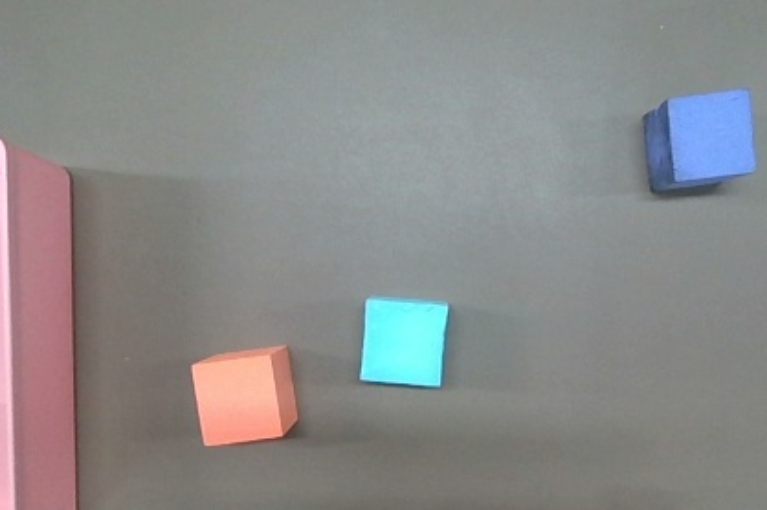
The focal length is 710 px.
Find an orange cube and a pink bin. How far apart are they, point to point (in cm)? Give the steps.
Orange cube: pixel (244, 397), depth ≈ 51.8 cm
Pink bin: pixel (44, 362), depth ≈ 52.6 cm
Gap in the image plane ≈ 15.4 cm
Depth gap = 52.6 - 51.8 = 0.8 cm
Straight-line distance = √(gap in the image plane² + depth gap²) = √(15.4² + 0.8²) = 15.4 cm
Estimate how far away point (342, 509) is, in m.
0.594
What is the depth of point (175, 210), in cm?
56.5
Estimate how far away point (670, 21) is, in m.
0.549
